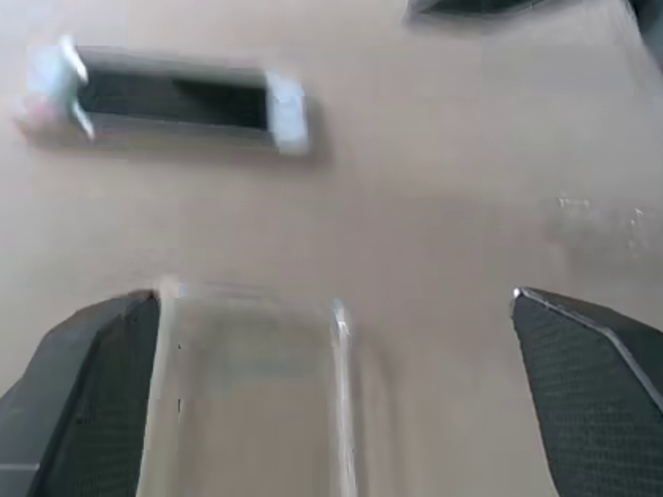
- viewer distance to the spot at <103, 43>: 30.4 cm
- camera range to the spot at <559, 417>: 8.9 cm
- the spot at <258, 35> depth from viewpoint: 33.6 cm
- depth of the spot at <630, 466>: 7.1 cm
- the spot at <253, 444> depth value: 17.3 cm
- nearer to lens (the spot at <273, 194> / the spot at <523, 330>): the spot at <523, 330>
